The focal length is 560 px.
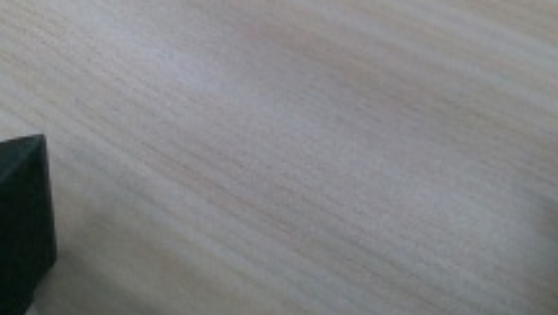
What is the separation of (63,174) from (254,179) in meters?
0.036

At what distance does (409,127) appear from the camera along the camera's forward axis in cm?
11.0

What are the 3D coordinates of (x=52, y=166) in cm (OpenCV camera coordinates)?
(-4.2, 0.2, 10.4)

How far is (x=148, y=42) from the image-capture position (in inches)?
4.59

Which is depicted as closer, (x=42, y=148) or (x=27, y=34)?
(x=42, y=148)

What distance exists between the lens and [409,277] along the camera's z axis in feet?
0.324

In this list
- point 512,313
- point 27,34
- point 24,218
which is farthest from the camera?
point 27,34

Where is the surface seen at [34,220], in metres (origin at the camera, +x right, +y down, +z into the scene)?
(-0.033, 0.008, 0.076)

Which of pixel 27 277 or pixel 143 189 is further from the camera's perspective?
pixel 143 189

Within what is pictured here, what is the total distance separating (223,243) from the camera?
0.100 m

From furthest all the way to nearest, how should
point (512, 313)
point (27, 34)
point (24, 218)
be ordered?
1. point (27, 34)
2. point (512, 313)
3. point (24, 218)

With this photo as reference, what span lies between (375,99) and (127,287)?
0.058 meters

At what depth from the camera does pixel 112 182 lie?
0.104m

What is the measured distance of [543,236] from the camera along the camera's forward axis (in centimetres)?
10.2

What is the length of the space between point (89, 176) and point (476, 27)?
0.279 feet

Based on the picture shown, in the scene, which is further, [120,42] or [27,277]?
[120,42]

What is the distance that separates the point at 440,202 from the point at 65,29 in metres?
0.084

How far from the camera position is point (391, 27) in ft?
0.390

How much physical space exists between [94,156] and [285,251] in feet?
0.133

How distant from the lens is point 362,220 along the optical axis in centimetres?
10.3

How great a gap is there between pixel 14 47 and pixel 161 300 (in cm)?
6.2

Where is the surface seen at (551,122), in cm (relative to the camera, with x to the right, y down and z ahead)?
(5.3, -0.7, 11.1)

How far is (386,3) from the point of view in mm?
121
